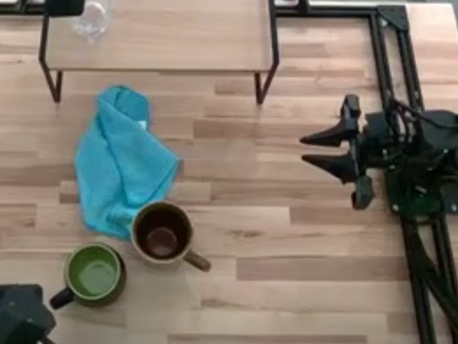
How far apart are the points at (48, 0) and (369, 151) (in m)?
0.540
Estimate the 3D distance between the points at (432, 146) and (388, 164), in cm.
8.4
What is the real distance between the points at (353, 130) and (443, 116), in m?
0.133
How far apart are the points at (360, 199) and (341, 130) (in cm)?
11.5
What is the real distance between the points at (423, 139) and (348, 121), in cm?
12.1
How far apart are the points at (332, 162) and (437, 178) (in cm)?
19.0
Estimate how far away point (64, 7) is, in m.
0.848
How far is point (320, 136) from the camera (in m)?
0.888
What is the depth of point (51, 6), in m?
0.853
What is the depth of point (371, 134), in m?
0.811
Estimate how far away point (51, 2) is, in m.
0.854
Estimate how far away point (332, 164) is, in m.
0.872
